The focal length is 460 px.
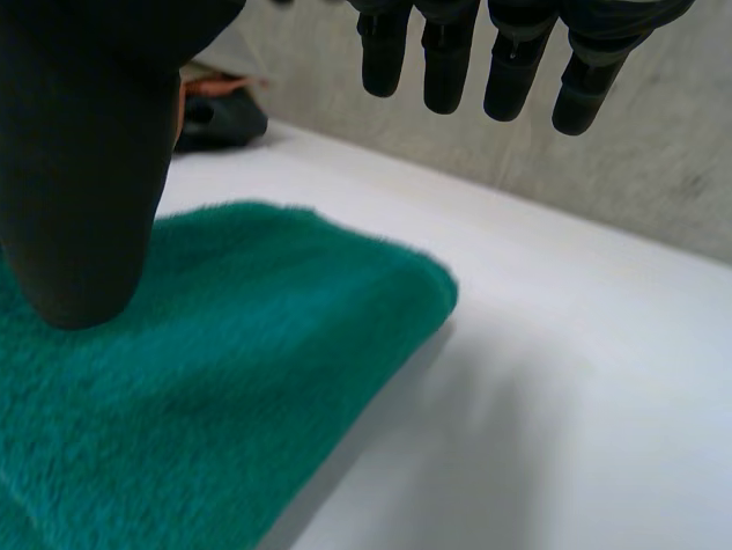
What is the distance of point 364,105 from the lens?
71.4 centimetres

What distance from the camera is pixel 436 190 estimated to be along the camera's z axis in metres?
0.57

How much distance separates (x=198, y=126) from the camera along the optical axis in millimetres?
504

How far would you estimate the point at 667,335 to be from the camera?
0.32 metres

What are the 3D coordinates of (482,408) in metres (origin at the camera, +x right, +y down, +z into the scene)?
(0.056, 0.064, 0.221)

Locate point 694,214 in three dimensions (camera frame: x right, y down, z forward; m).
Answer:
(0.365, -0.067, 0.505)

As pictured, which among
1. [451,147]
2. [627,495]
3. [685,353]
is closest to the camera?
[627,495]

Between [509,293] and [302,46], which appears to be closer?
[509,293]

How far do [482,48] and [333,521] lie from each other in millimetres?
593

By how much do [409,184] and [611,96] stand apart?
9.80 inches

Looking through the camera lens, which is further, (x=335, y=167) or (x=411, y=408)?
(x=335, y=167)

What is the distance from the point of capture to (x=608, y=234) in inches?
20.78

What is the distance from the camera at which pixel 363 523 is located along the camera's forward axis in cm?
15.9

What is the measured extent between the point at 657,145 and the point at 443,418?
0.46 meters

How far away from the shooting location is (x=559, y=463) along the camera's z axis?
19.7cm

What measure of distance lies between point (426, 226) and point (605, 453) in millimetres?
267

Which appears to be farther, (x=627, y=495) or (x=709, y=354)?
(x=709, y=354)

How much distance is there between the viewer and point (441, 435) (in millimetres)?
201

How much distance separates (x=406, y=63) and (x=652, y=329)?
1.622 feet

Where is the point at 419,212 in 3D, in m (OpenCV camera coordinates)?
(0.055, -0.064, 0.471)

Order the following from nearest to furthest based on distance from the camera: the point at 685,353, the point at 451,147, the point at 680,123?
the point at 685,353 → the point at 680,123 → the point at 451,147

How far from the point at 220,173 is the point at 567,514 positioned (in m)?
0.44

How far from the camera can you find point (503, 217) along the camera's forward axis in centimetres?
51.4
